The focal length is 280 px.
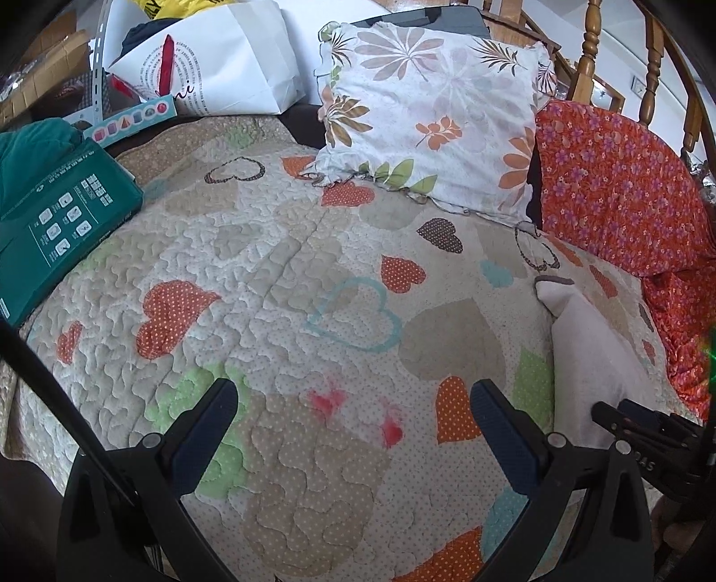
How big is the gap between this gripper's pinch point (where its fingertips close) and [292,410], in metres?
0.084

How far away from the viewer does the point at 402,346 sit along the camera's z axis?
0.250 meters

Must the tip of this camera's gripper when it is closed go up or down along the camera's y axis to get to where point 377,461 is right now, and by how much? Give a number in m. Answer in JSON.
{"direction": "down", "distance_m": 0.078}

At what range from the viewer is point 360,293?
11.32 inches

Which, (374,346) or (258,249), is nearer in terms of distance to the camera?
(374,346)

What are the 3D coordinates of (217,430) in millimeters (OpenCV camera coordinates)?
(-51, 48, 84)

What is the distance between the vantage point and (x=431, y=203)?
44.0cm

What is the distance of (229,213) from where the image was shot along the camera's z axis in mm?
334

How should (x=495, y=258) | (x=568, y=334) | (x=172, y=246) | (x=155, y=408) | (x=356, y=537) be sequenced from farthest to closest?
(x=495, y=258)
(x=172, y=246)
(x=568, y=334)
(x=155, y=408)
(x=356, y=537)

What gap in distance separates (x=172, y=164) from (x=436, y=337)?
0.522 metres

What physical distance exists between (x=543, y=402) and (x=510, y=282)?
0.179 m

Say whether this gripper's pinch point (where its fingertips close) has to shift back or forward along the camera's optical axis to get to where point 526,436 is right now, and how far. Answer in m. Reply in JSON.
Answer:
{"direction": "back", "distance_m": 0.067}

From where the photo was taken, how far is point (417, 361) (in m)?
0.240

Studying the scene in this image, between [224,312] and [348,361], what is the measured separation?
120 mm

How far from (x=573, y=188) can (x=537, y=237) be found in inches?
7.24

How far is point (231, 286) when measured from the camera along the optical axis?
252mm

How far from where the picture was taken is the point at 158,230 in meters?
0.282

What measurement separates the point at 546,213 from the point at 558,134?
0.194m

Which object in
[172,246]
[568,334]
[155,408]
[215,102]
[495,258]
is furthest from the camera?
[215,102]

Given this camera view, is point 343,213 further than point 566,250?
No

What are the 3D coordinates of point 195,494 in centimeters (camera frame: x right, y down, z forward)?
(-10.6, 13.0, 12.7)

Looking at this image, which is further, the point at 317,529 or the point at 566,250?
the point at 566,250

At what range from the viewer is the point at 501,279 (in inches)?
13.41

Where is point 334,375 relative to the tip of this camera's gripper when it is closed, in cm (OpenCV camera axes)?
(-1.5, 2.5, 8.3)

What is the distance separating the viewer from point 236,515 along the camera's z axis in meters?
0.126

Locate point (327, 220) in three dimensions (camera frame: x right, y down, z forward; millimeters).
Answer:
(-37, -109, 365)

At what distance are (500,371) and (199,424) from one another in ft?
0.844
